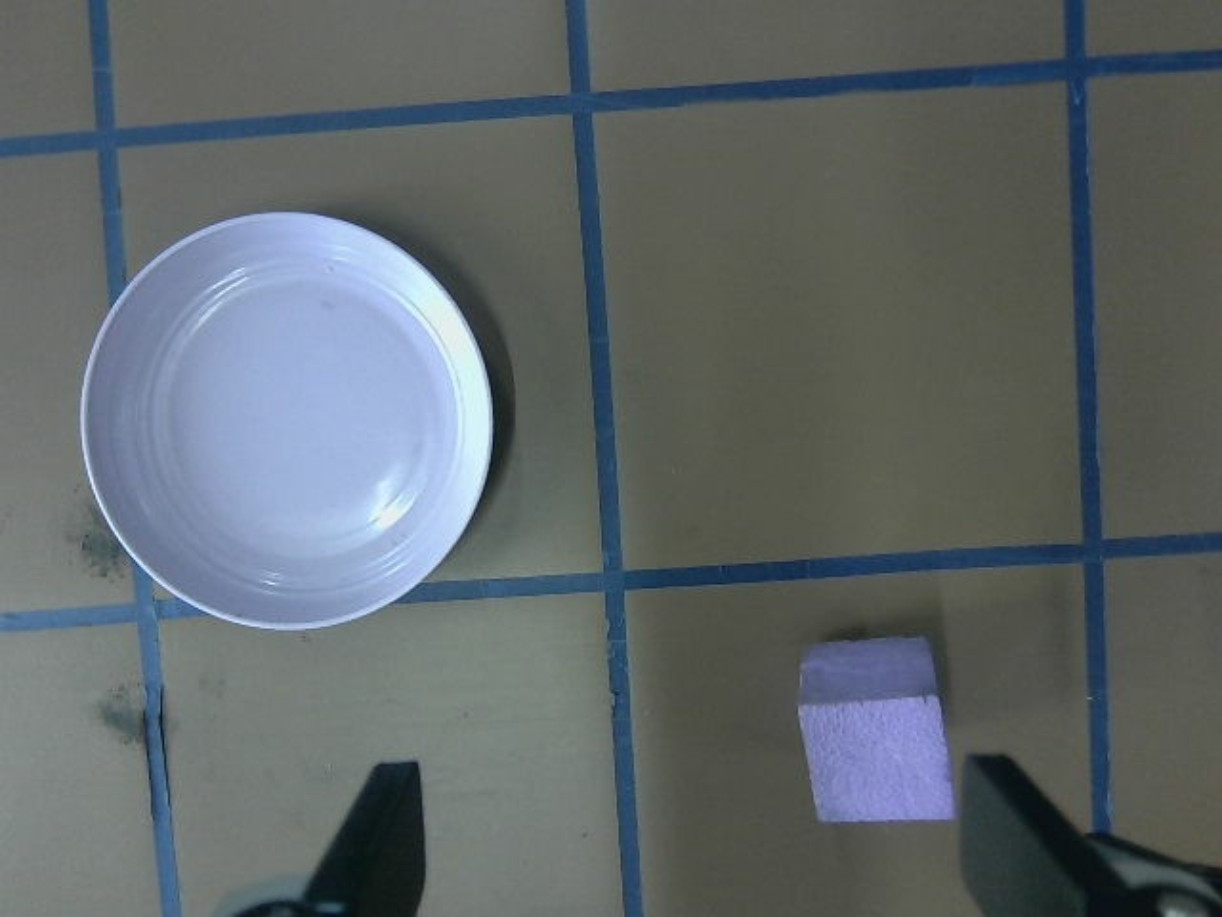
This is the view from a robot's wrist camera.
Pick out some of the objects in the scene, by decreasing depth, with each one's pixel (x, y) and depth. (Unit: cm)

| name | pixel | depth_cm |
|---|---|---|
| white plate | [285, 419] | 44.2 |
| purple block | [871, 717] | 38.0 |

